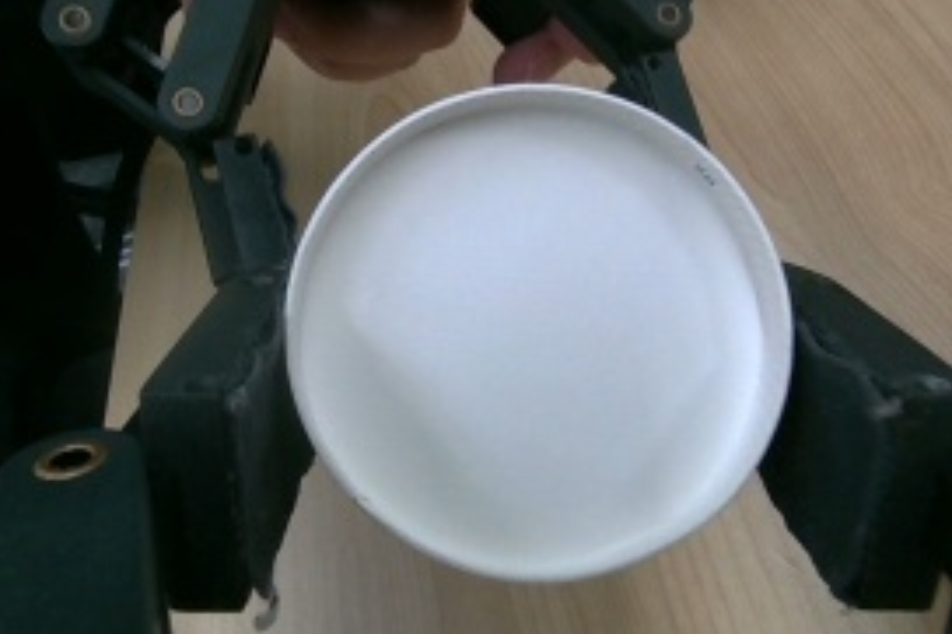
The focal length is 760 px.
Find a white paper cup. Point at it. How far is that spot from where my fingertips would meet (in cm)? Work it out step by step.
Where the fingertips would meet: at (520, 316), depth: about 11.2 cm
White paper cup: at (540, 313), depth: about 7.9 cm
Forward = object depth - fingertip depth = 7.9 - 11.2 = -3.3 cm
Right of the fingertips: about -0.1 cm
Down from the fingertips: about -0.2 cm
Distance = sqrt(forward^2 + right^2 + down^2) = sqrt((-3.3)^2 + (-0.1)^2 + (-0.2)^2) = 3.3 cm
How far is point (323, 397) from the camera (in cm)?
7.8
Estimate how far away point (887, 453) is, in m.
0.07
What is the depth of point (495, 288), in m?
0.08
